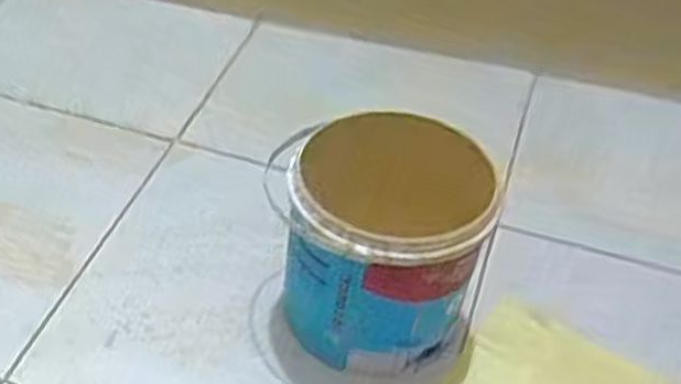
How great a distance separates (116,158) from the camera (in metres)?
1.004

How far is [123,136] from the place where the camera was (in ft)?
3.410

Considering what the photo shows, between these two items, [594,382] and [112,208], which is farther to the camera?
[112,208]

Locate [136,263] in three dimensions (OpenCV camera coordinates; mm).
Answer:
(-224, 77, 876)

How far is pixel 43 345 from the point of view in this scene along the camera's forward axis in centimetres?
79.8

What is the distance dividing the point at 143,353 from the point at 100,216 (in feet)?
0.661

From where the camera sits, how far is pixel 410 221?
2.626 feet

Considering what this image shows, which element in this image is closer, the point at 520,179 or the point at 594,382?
the point at 594,382

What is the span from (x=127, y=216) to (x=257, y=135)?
20.7 cm

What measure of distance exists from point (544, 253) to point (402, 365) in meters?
0.269

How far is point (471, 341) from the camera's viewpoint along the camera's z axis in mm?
818

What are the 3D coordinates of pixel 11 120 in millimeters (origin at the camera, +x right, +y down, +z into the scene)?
(-424, -93, 1018)

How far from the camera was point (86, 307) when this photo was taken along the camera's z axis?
82.1 cm

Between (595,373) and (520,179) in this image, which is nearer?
(595,373)

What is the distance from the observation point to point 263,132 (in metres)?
1.060

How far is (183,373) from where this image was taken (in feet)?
2.621

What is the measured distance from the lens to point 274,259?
0.890m

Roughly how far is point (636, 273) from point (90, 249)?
0.606 m

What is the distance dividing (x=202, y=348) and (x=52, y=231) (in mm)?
241

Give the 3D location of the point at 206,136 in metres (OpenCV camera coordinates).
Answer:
(-0.173, -0.071, 1.045)

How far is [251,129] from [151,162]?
0.136 meters
